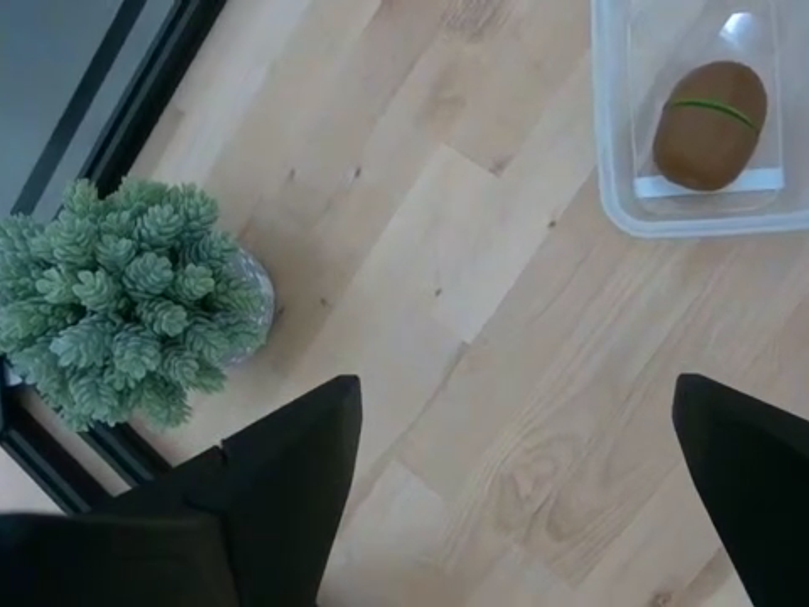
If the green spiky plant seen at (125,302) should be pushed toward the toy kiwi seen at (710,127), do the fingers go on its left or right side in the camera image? left
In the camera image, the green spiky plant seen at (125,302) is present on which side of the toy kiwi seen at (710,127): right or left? left
